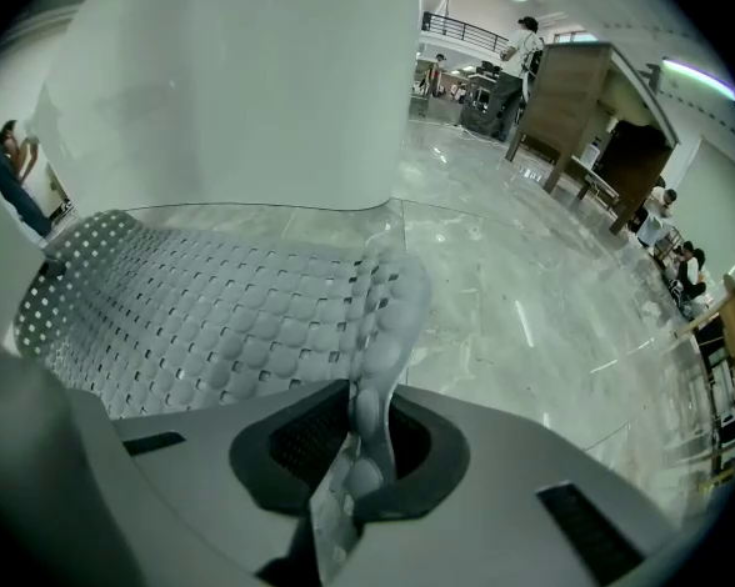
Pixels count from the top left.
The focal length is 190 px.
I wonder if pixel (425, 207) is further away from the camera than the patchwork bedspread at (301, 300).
I don't see a patchwork bedspread.
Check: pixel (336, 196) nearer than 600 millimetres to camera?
yes
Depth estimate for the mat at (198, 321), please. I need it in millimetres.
The depth is 152 millimetres.
